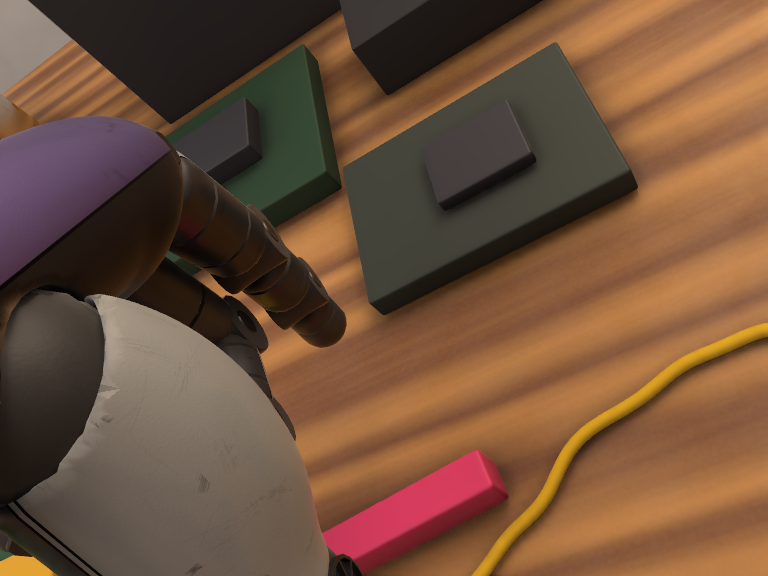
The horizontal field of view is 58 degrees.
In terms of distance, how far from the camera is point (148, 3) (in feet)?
1.898

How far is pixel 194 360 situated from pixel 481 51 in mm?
410

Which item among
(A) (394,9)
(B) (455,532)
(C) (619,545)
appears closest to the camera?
(C) (619,545)

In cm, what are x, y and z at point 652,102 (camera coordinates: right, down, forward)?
(15.0, -10.4, 38.8)

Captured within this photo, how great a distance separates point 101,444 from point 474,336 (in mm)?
275

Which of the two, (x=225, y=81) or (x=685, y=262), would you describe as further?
(x=225, y=81)

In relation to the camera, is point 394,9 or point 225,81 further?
point 225,81

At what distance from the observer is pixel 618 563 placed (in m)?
0.285

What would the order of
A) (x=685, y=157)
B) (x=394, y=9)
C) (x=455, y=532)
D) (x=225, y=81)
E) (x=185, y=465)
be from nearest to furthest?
(x=185, y=465), (x=455, y=532), (x=685, y=157), (x=394, y=9), (x=225, y=81)

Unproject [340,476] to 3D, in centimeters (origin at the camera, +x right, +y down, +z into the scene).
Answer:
(-2.4, 10.2, 37.7)

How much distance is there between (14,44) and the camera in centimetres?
186.7

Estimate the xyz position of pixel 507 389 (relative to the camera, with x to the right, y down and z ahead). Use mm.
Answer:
(62, 51, 350)

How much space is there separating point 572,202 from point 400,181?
117 mm

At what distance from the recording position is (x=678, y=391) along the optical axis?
0.306 m

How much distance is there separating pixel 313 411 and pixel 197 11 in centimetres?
37.7

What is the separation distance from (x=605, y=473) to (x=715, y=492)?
0.146 feet

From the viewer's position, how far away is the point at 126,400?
0.120 metres

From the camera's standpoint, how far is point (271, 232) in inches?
11.21

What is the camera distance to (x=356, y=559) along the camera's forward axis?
0.323 metres

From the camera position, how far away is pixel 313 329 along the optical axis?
330 millimetres

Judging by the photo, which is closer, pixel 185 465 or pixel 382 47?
pixel 185 465

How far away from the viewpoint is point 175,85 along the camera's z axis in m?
0.642

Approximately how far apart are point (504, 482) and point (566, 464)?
1.27 inches
